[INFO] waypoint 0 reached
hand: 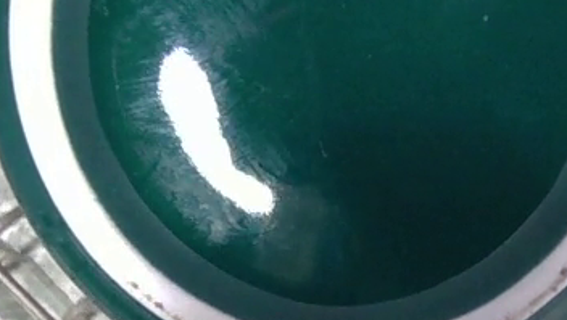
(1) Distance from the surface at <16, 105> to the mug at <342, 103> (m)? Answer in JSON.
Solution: {"value_m": 0.039}
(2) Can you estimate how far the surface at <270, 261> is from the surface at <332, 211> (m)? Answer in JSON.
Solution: {"value_m": 0.010}
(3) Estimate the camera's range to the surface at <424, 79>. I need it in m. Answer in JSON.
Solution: {"value_m": 0.084}
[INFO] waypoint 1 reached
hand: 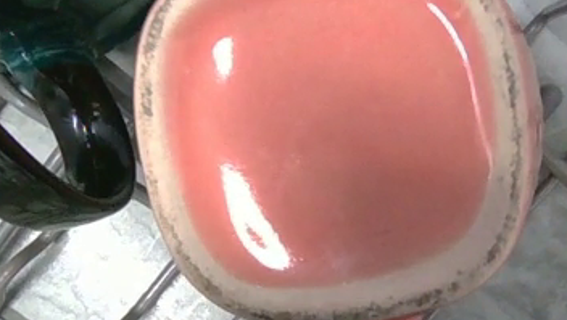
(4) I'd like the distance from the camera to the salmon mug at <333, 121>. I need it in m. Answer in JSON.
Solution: {"value_m": 0.079}
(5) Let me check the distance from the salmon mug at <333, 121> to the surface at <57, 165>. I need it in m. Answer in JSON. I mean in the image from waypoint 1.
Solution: {"value_m": 0.120}
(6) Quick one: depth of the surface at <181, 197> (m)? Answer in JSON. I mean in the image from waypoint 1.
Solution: {"value_m": 0.083}
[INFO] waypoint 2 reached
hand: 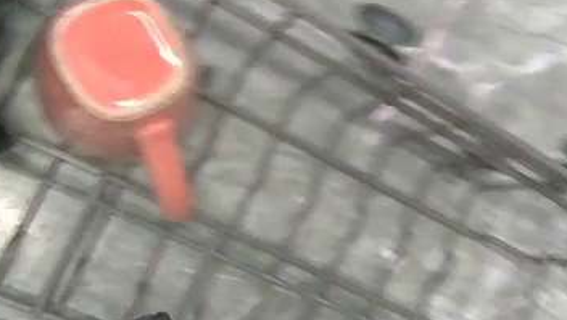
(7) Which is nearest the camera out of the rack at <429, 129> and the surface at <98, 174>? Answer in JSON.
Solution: {"value": "surface at <98, 174>"}
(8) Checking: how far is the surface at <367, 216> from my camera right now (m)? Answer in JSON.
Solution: {"value_m": 0.382}
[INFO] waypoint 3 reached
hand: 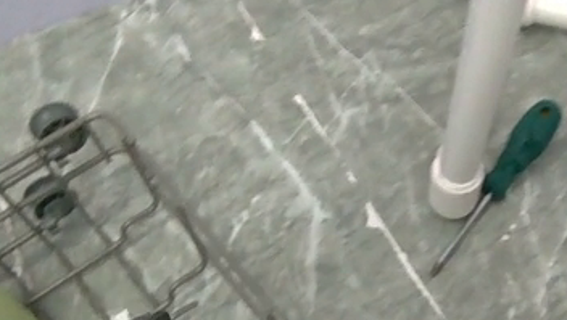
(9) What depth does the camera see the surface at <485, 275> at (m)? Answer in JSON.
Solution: {"value_m": 0.444}
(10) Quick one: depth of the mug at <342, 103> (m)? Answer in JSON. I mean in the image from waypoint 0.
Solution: {"value_m": 0.086}
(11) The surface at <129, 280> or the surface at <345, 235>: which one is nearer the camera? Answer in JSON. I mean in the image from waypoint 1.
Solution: {"value": "surface at <345, 235>"}
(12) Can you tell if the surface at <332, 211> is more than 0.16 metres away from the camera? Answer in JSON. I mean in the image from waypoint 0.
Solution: {"value": false}
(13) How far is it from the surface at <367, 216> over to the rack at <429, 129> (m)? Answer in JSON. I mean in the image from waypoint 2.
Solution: {"value_m": 0.062}
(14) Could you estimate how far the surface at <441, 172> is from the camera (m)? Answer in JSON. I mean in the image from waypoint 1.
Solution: {"value_m": 0.078}
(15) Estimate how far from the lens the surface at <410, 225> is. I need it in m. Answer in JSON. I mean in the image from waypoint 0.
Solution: {"value_m": 0.084}
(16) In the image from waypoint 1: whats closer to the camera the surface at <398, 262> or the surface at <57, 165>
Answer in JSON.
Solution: {"value": "surface at <398, 262>"}
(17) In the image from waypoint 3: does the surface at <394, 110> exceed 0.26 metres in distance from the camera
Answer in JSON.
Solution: {"value": true}
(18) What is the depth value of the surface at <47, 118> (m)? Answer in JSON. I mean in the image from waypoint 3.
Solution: {"value_m": 0.441}
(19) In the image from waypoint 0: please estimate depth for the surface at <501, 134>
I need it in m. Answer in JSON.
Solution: {"value_m": 0.081}
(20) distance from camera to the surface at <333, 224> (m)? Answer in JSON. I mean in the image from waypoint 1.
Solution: {"value_m": 0.080}
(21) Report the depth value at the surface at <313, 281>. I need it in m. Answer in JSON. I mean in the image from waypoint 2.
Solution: {"value_m": 0.369}
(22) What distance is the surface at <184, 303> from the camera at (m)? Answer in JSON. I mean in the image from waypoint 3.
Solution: {"value_m": 0.461}
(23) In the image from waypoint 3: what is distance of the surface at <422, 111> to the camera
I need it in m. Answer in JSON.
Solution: {"value_m": 0.527}
